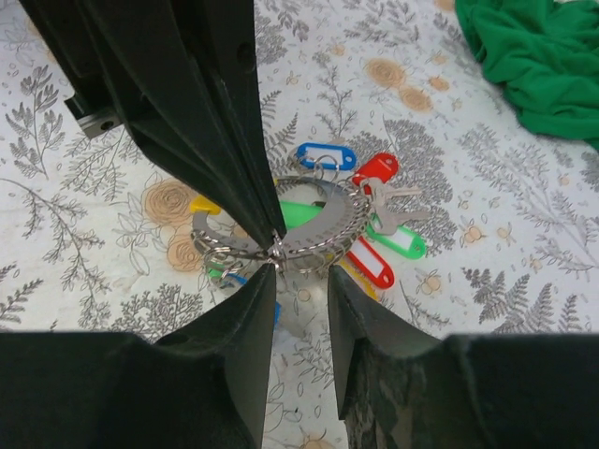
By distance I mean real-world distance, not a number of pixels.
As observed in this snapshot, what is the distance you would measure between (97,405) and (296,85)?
32.8 cm

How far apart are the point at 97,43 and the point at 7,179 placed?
0.193 m

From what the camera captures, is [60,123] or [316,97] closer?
[60,123]

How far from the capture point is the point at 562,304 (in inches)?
10.42

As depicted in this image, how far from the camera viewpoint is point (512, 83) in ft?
1.107

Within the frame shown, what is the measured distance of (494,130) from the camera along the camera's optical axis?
0.338 meters

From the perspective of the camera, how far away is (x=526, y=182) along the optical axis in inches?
12.38

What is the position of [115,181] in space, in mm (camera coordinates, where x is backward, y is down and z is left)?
(-256, -33, 131)

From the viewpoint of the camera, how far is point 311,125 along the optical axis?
0.306 meters

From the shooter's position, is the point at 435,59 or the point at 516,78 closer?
the point at 516,78

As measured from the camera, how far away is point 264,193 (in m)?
0.154

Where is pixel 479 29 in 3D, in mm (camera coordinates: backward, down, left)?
(-351, -193, -171)

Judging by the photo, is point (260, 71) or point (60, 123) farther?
point (260, 71)

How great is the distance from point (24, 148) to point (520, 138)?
16.14 inches

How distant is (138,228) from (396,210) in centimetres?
18.4

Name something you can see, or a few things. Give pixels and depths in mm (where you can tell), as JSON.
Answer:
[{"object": "keys", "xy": [387, 222], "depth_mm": 273}, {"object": "keyring", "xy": [328, 237]}, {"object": "blue tag", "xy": [327, 154], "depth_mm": 275}]

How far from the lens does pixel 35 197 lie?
241mm

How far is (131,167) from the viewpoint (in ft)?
0.860
